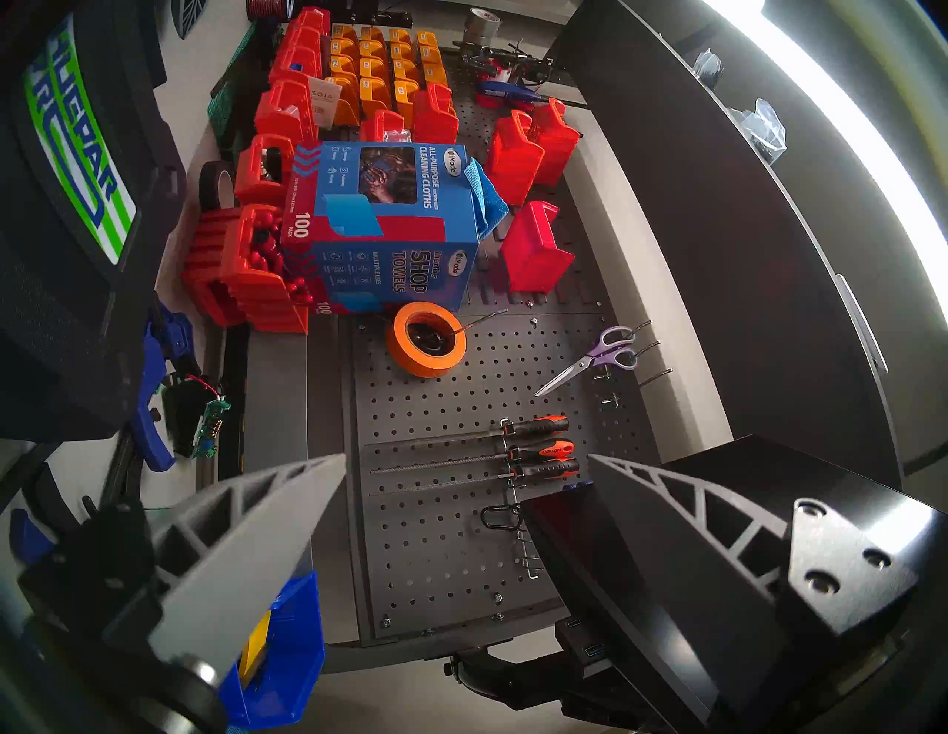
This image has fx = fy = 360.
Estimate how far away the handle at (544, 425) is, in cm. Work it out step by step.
Real size ≈ 10.5 cm
Endpoints: (504, 434), (568, 421)
Size in the image = √((568 - 504)² + (434 - 421)²) = 65 px
Depth = focal length · real size / size in the image = 360 · 10.5 / 65 = 58.2 cm
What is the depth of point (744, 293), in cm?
57.1
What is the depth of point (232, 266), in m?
0.370
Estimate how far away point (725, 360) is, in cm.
61.5
